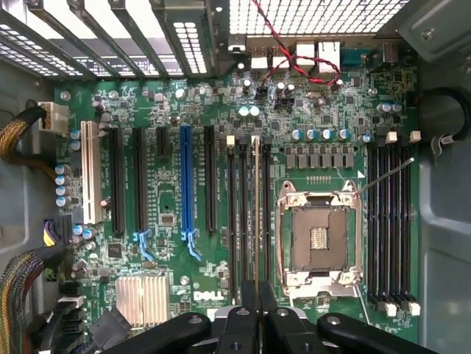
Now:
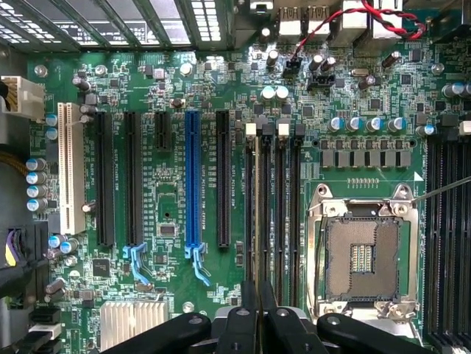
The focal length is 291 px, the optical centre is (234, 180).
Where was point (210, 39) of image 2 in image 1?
[198, 70]
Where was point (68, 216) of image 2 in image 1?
[89, 209]
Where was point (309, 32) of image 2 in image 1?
[273, 66]
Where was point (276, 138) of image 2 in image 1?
[250, 146]
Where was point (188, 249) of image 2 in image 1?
[184, 233]
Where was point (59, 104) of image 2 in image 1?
[82, 122]
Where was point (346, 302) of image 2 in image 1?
[307, 272]
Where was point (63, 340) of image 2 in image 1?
[85, 309]
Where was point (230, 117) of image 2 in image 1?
[215, 130]
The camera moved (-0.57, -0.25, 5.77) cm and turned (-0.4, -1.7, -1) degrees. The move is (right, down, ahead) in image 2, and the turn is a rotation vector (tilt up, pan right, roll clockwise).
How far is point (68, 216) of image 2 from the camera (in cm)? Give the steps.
Same point in image 1: (89, 209)
Lens distortion: small
Corrected for the turn = (89, 209) rotated by (0.4, 1.7, 1) degrees = (99, 204)
Disparity in x = 99 − 68 = 31 px
Pixels from centre = 99 − 234 = -135 px
Depth = (focal length × move right − pixels from centre × move ahead) ÷ disparity = (291 × (-0.57) − (-135) × 5.77) ÷ 31 = (-165.87 − (-778.95)) ÷ 31 = 613.08 ÷ 31 = 19.8 cm
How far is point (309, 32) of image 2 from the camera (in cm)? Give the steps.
Same point in image 1: (273, 66)
Lens distortion: small
Corrected for the turn = (273, 66) rotated by (0.4, 1.7, 1) degrees = (284, 64)
Disparity in y = 64 − 32 = 32 px
Pixels from centre = 64 − 180 = -116 px
Depth = (focal length × move down − pixels from centre × move ahead) ÷ disparity = (291 × (-0.25) − (-116) × 5.77) ÷ 32 = (-72.75 − (-669.32)) ÷ 32 = 596.57 ÷ 32 = 18.6 cm
